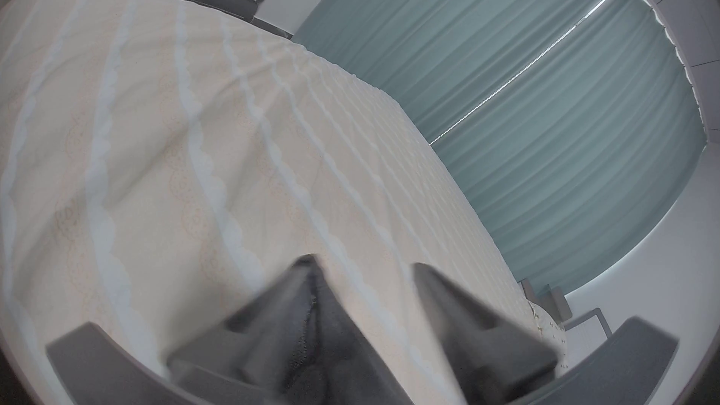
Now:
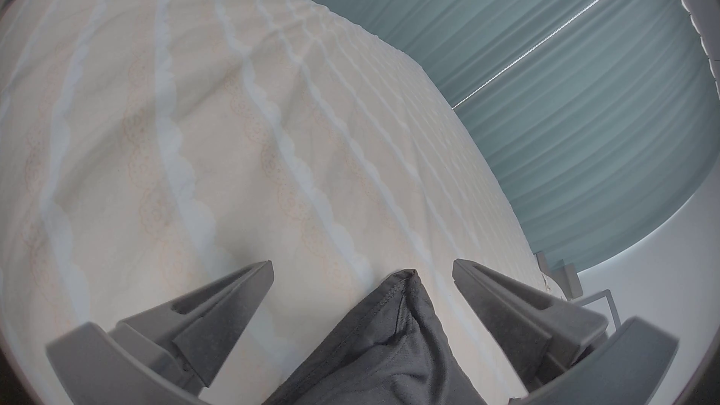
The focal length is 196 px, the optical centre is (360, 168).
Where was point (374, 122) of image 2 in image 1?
[344, 181]
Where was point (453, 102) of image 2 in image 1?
[431, 137]
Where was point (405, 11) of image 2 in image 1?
[385, 47]
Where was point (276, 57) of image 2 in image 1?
[232, 113]
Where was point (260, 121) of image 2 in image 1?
[202, 204]
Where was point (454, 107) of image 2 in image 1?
[432, 143]
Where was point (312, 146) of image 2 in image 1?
[265, 229]
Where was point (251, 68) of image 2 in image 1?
[199, 131]
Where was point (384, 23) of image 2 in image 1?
[363, 59]
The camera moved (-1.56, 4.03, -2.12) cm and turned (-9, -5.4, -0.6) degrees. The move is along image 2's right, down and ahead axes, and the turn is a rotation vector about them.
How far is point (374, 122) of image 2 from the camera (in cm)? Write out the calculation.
Same point in image 1: (344, 181)
Lens distortion: small
Without the rotation = (344, 181) rotated by (9, 5.4, 0.6) degrees = (363, 150)
Shift in y = 150 − 122 = 28 px
Pixels from centre = 150 − 168 = -18 px
Depth = (focal length × move down − pixels from centre × move ahead) / shift = (196 × 4.03 − (-18) × (-2.12)) / 28 = (789.88 − 38.16) / 28 = 751.72 / 28 = 26.8 cm
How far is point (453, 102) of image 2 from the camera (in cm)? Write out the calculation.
Same point in image 1: (431, 137)
Lens distortion: too large to triangulate
Depth ≈ 122.7 cm
